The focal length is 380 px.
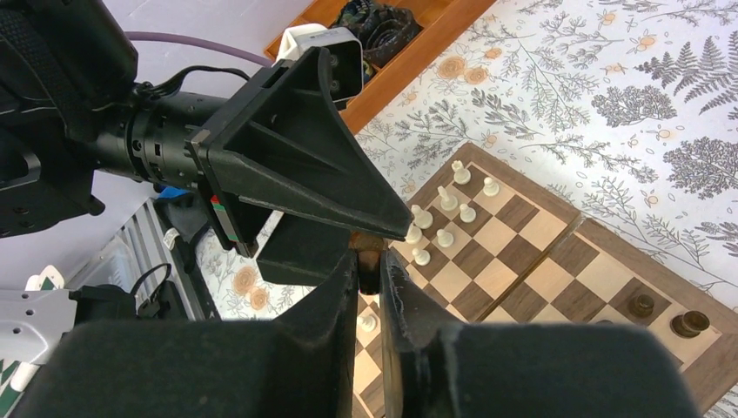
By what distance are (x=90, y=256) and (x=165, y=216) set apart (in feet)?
0.656

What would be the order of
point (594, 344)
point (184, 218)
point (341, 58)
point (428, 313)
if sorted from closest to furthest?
point (594, 344) < point (428, 313) < point (341, 58) < point (184, 218)

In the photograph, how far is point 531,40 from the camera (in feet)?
1.550

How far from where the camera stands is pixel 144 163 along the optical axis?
0.657 feet

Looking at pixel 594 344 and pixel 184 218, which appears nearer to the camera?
pixel 594 344

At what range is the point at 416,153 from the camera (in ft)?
1.561

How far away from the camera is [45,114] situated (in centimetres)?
18.5

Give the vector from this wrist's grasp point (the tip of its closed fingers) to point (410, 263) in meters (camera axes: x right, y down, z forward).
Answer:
(0.040, 0.033, 0.240)

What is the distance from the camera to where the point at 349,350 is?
3.96 inches

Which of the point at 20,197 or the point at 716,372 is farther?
the point at 716,372

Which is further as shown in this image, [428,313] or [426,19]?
[426,19]

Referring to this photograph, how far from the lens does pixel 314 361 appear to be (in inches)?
1.83

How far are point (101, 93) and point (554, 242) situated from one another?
34.8cm

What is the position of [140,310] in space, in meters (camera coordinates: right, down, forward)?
(-0.350, 0.146, 0.563)

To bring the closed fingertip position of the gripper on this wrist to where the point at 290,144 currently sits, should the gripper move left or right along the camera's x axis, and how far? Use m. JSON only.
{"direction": "left", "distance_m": 0.035}

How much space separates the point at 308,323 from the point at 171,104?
0.555 ft

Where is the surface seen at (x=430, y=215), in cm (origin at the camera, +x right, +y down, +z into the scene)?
(6.1, 0.2, 39.6)

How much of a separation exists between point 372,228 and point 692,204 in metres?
0.334

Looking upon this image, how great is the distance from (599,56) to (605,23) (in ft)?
0.158

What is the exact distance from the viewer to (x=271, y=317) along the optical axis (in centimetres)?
46.6

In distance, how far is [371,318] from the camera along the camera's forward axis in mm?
376

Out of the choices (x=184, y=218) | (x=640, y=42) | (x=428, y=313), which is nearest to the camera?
(x=428, y=313)

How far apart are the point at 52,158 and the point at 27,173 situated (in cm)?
1.4

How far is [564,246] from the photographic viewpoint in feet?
1.090

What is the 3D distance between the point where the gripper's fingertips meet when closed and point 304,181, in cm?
4.3

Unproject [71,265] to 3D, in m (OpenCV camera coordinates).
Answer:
(-0.557, 0.096, 0.689)

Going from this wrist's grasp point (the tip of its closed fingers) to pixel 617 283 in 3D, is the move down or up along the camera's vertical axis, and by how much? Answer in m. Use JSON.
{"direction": "down", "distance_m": 0.039}
